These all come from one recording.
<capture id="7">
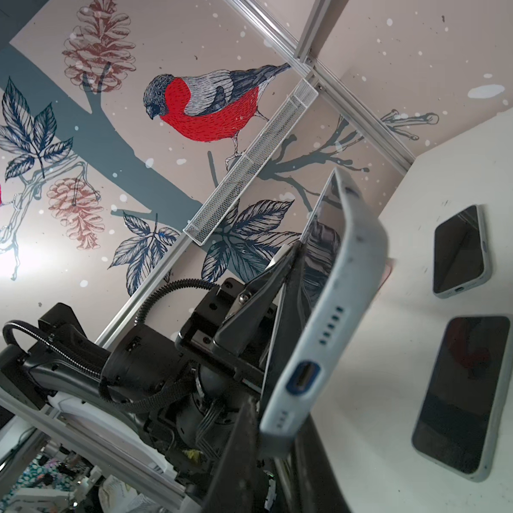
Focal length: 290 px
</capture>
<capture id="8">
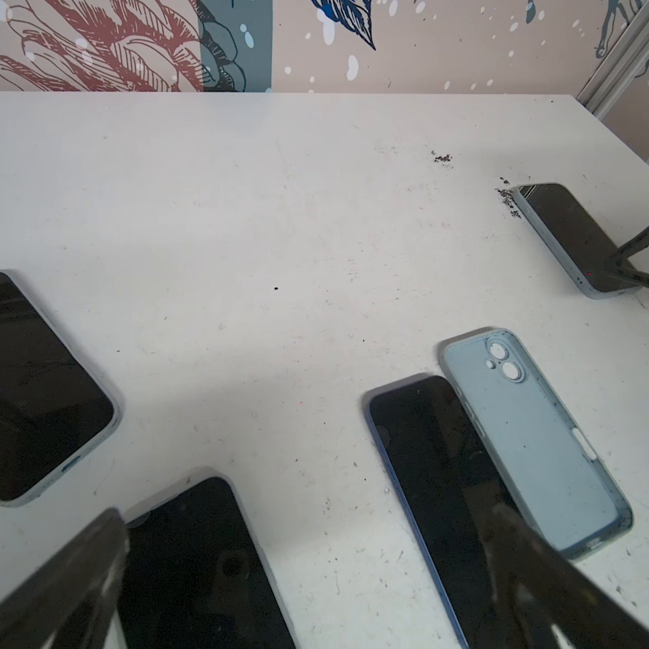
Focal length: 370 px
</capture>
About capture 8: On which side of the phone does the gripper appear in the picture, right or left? Right.
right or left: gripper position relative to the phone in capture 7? Left.
